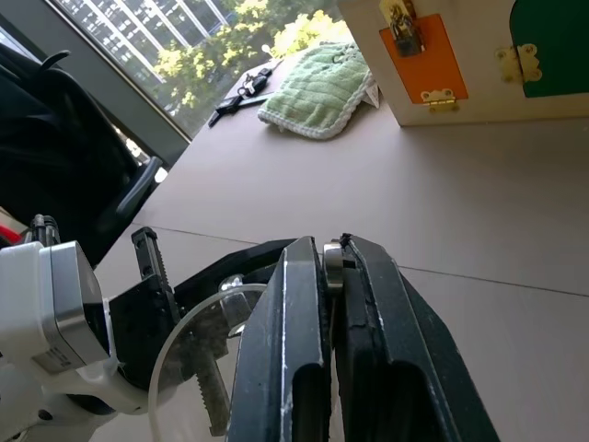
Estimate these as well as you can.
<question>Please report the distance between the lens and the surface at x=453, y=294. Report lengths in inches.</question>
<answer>8.7 inches.</answer>
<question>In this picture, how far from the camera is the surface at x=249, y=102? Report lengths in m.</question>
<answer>0.609 meters.</answer>
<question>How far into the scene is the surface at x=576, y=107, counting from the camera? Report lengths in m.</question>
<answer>0.225 meters.</answer>
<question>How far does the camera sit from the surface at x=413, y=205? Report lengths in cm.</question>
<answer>27.6 centimeters.</answer>
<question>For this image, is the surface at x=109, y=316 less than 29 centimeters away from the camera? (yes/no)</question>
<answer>Yes.</answer>
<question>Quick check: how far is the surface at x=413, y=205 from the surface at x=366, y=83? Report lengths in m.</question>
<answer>0.174 meters.</answer>
